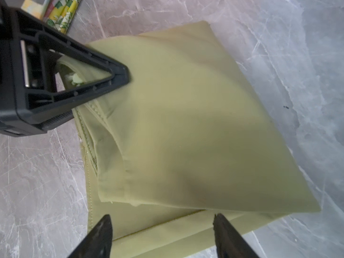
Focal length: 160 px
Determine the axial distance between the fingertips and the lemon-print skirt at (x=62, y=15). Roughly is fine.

approx. 0.28 meters

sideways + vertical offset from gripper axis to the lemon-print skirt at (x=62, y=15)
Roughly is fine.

left: 0.18 meters, then up: 0.13 meters

